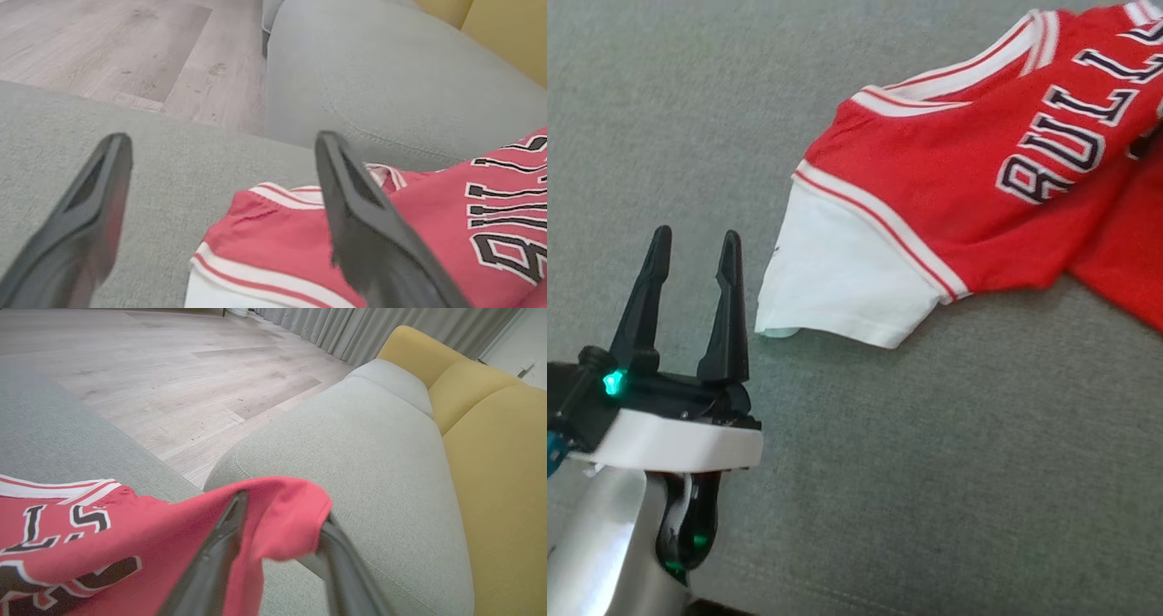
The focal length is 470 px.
Prompt: Tell me the distance from the camera to pixel (x=10, y=2).
Response: about 157.7 cm

Prompt: Next: pixel (x=301, y=23) or pixel (x=75, y=198), which is closer to the camera?
Response: pixel (x=75, y=198)

Prompt: Range to pixel (x=484, y=252)?
Response: about 27.0 cm

Prompt: Distance, pixel (x=301, y=23) to pixel (x=194, y=49)?
Response: about 69.3 cm

